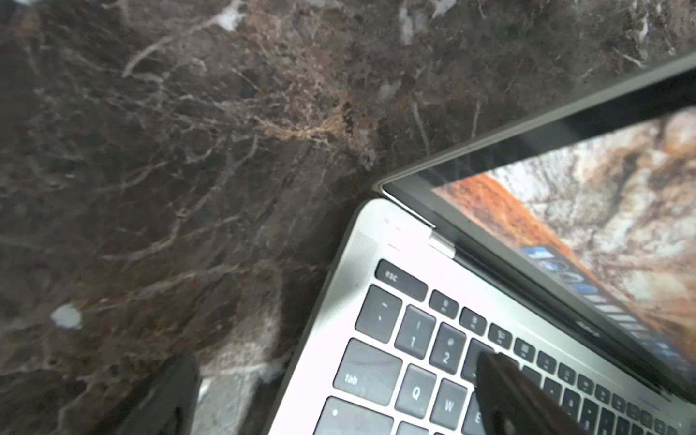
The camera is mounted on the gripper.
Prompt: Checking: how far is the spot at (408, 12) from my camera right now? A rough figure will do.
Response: ~14 centimetres

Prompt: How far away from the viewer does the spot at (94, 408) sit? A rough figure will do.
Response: ~9 centimetres

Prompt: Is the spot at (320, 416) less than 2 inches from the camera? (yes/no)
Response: No

